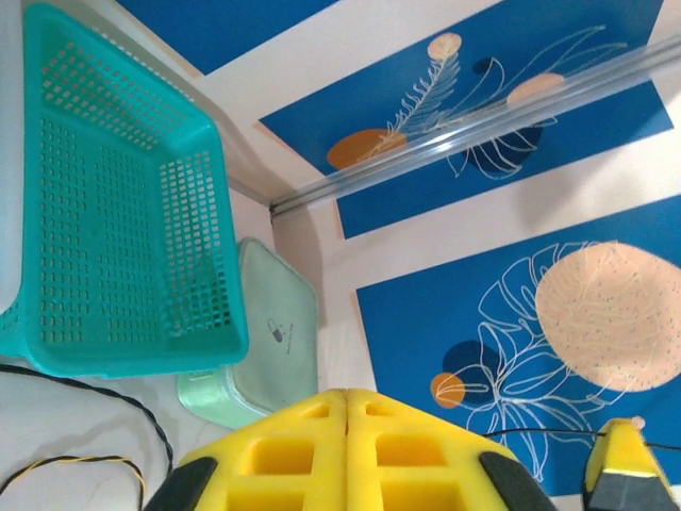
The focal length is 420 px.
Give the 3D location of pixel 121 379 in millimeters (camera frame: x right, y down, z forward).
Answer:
(-244, 138, 461)

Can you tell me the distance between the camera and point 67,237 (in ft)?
1.480

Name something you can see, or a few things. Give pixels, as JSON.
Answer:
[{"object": "twisted dark strand", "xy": [119, 397]}, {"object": "teal basket", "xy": [128, 357]}]

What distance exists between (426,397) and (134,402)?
50.3 cm

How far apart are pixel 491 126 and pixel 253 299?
1.833 feet

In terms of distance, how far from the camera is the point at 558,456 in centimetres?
67.0

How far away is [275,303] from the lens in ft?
2.093

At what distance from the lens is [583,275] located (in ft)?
2.327

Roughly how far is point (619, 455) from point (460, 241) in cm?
52.0

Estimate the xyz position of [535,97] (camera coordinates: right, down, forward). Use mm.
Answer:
(359, -291, 767)

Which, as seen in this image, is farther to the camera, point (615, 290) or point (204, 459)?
point (615, 290)

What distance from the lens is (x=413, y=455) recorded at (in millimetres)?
73

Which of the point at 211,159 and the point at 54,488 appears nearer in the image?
the point at 54,488

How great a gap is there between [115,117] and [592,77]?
0.774 m

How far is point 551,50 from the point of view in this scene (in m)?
0.665

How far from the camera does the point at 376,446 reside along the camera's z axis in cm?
6.9

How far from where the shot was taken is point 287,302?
2.197ft

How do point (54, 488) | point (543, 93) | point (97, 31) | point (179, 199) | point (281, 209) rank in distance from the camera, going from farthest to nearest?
point (281, 209) > point (543, 93) > point (179, 199) > point (97, 31) > point (54, 488)
